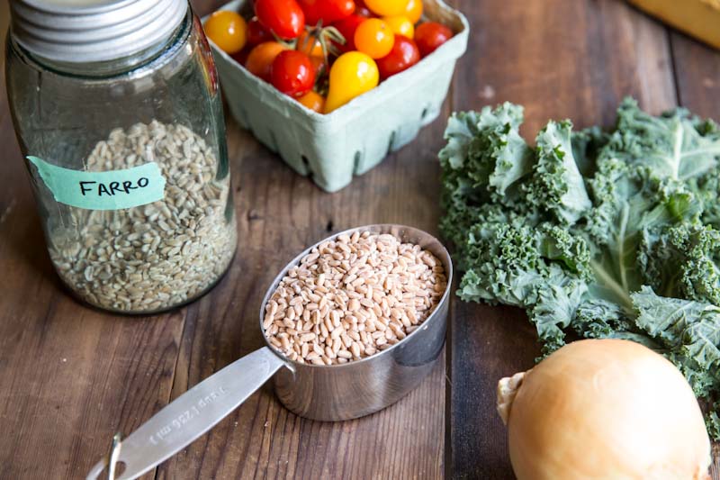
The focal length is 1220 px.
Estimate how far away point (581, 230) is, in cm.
64.6
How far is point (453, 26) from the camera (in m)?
0.717
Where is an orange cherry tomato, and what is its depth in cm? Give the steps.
Position in the image: (227, 31)
Edges: (210, 15), (244, 46)
Apparent span = √((244 − 210)² + (46 − 15)²) = 46 px
True span ≈ 2.6 cm
Distance = focal length × true span / apparent span = 1220 × 2.6 / 46 = 69.0 cm
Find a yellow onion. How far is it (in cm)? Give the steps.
Position in the image: (604, 417)
Edges: (498, 406), (705, 428)
Apparent span = √((705 − 498)² + (428 − 406)²) = 208 px
True span ≈ 9.1 cm
Distance = focal length × true span / apparent span = 1220 × 9.1 / 208 = 53.4 cm
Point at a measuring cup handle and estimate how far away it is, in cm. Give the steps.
Position in the image: (191, 415)
Edges: (88, 478), (277, 356)
Apparent span = √((277 − 88)² + (478 − 356)²) = 225 px
True span ≈ 10.2 cm
Distance = focal length × true span / apparent span = 1220 × 10.2 / 225 = 55.3 cm
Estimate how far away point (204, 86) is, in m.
0.601
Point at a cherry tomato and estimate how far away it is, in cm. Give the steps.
Position in the image: (351, 78)
Edges: (325, 112), (369, 57)
Apparent span = √((369 − 325)² + (112 − 57)²) = 70 px
True span ≈ 3.8 cm
Distance = focal length × true span / apparent span = 1220 × 3.8 / 70 = 66.2 cm
